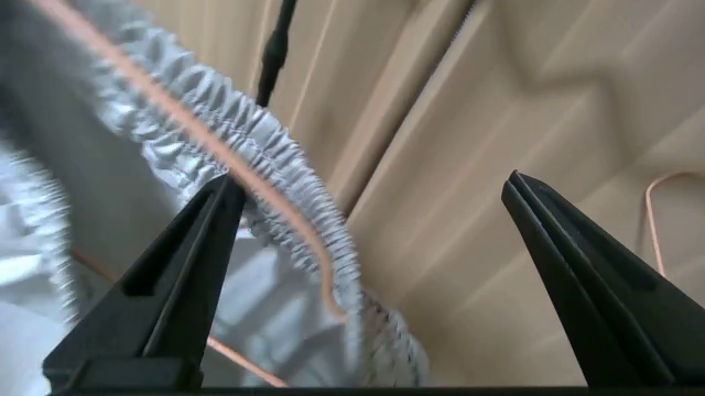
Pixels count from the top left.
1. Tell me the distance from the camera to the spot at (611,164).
about 456 millimetres
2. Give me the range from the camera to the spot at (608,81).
about 445 millimetres
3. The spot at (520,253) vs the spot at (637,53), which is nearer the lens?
the spot at (637,53)
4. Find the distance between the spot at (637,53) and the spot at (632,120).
about 77 millimetres
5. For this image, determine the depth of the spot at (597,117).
about 464 millimetres
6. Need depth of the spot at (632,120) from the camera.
about 431 millimetres
